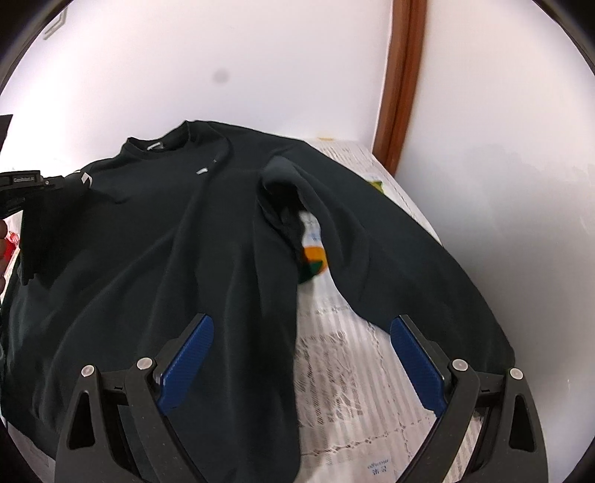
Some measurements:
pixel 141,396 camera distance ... 5 cm
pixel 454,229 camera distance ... 34 cm
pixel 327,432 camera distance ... 13 cm
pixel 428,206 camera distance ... 40 cm
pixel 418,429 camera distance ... 12 cm
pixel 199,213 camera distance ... 26 cm
